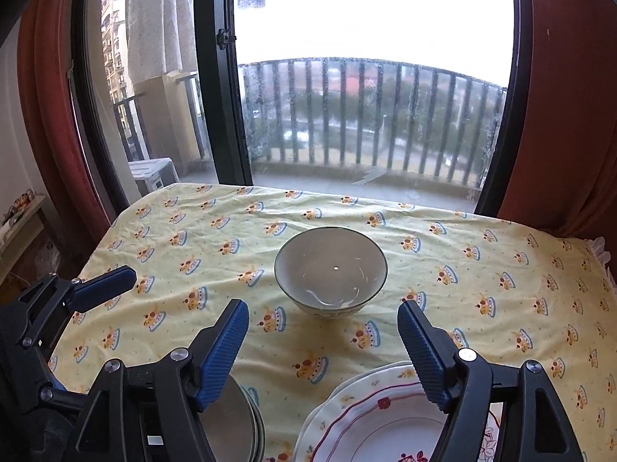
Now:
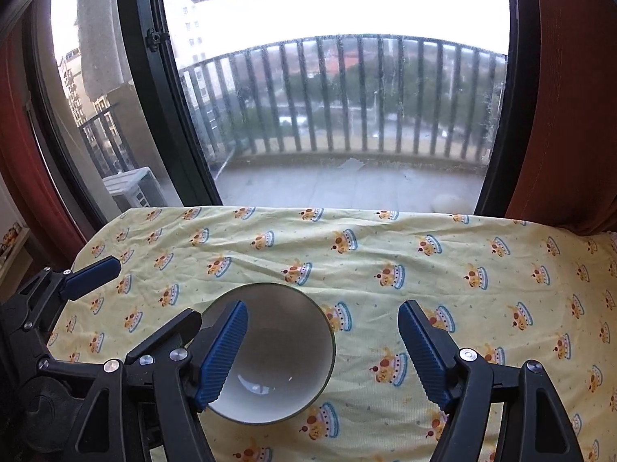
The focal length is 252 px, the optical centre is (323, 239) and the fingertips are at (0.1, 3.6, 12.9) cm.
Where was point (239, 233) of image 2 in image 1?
[290, 207]
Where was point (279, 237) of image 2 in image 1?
[326, 212]
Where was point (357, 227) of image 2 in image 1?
[385, 211]
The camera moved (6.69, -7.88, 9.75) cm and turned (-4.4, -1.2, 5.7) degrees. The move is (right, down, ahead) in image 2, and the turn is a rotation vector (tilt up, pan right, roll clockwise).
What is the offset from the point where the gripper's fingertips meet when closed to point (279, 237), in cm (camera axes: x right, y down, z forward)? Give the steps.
In image 1: (326, 212)
Lens distortion: small
Without the rotation = (326, 212) rotated by (4.4, 1.2, -5.7) degrees = (328, 192)
Disparity in x = 328 − 279 = 49 px
Pixels from centre = 328 − 323 = 5 px
Depth = (focal length × move right − pixels from centre × move ahead) / disparity = (252 × 6.69 − 5 × 9.75) / 49 = (1685.88 − 48.75) / 49 = 1637.13 / 49 = 33.4 cm
Right of the camera = (x − centre x) × depth / focal length = (279 − 323) × 33.4 / 252 = -5.8 cm
Down from the camera = (y − centre y) × depth / focal length = (237 − 239) × 33.4 / 252 = -0.3 cm
From the fingertips = (right, down, depth) − fingertips = (-5.8, -0.3, 33.4) − (0.1, 3.6, 12.9) = (-5.9, -3.9, 20.5) cm
Between the fingers? no
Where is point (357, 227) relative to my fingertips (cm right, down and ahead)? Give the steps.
In image 1: (385, 211)
Lens distortion: small
Without the rotation = (385, 211) rotated by (4.4, 1.2, -5.7) degrees = (387, 185)
Disparity in y = 185 − 227 = -42 px
Pixels from centre = 185 − 239 = -54 px
Depth = (focal length × move down − pixels from centre × move ahead) / disparity = (252 × (-7.88) − (-54) × 9.75) / (-42) = (-1985.76 − (-526.5)) / (-42) = -1459.26 / (-42) = 34.7 cm
Right of the camera = (x − centre x) × depth / focal length = (357 − 323) × 34.7 / 252 = 4.7 cm
Down from the camera = (y − centre y) × depth / focal length = (227 − 239) × 34.7 / 252 = -1.7 cm
From the fingertips = (right, down, depth) − fingertips = (4.7, -1.7, 34.7) − (0.1, 3.6, 12.9) = (4.6, -5.3, 21.8) cm
Between the fingers? no
